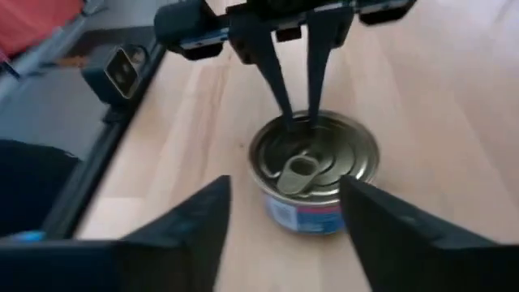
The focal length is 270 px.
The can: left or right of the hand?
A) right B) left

A

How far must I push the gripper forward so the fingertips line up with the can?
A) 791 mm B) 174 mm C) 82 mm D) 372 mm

C

